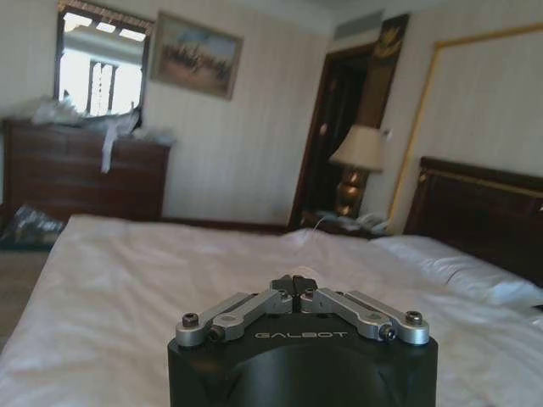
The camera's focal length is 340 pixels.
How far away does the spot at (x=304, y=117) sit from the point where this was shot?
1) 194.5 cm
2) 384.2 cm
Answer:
2) 384.2 cm
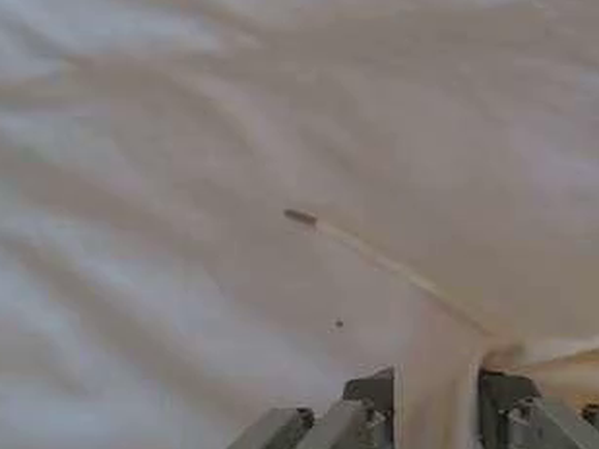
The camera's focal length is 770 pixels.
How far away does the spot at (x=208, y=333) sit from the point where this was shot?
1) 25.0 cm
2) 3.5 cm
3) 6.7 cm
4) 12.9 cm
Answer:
1) 25.0 cm
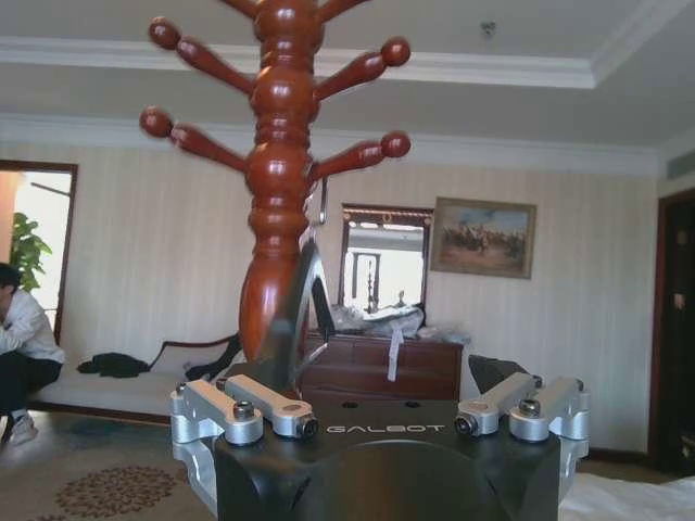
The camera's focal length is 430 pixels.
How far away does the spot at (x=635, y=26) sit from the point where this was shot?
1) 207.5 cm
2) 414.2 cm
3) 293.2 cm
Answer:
1) 207.5 cm
